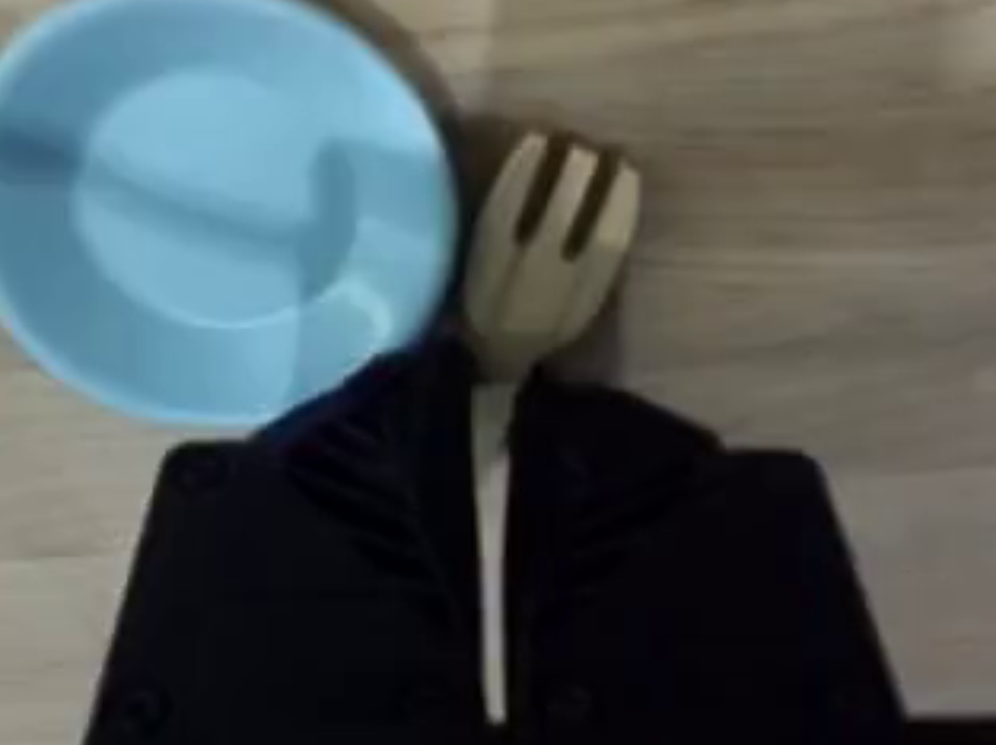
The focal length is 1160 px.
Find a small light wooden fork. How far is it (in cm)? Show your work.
Position in the image: (536, 269)
Endpoints: (507, 376), (586, 140)
Size in pixels = sqrt((586 - 507)**2 + (376 - 140)**2) = 249 px
True size ~ 4.4 cm
Distance from the camera = focal length * true size / size in pixels = 1160 * 4.4 / 249 = 20.5 cm
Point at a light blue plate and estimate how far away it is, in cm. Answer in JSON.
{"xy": [202, 192], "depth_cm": 19.1}
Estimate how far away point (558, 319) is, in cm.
20.3
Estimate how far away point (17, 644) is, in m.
0.252
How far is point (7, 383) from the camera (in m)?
0.217
